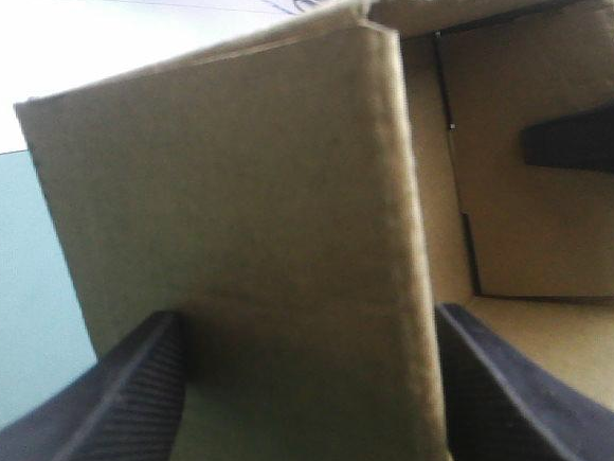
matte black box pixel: No matte black box visible.
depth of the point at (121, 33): 2.393 m.
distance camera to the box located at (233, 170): 0.095 m.
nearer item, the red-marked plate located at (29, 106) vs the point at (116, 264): Not found.
